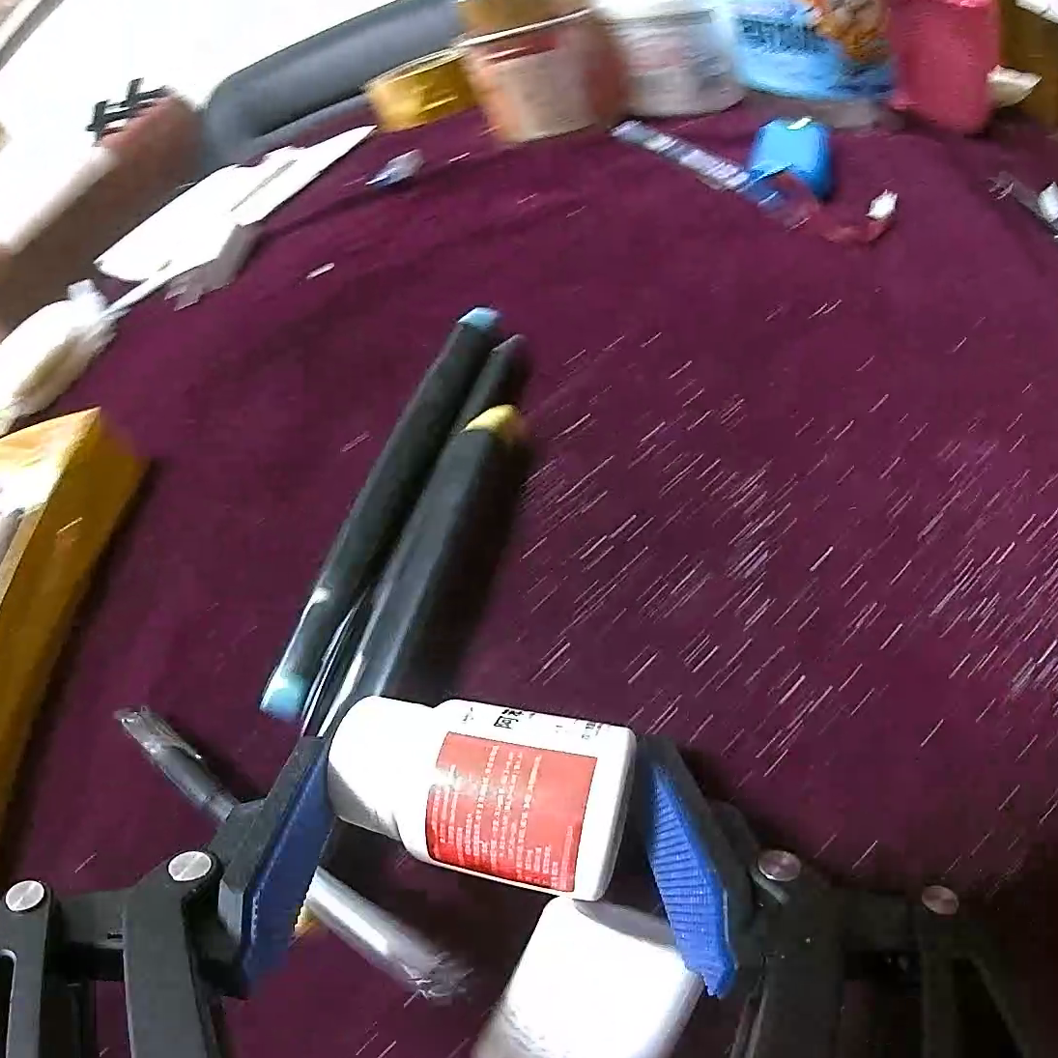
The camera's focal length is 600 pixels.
Prompt: width check, the white bottle located at x=481, y=789 vs 1 cm: is it wider
True or false?
Response: True

Prompt: What distance separates the white bottle located at x=481, y=789 from the camera? Answer in a sentence.
Response: In camera coordinates, the white bottle located at x=481, y=789 has a depth of 9.5 cm.

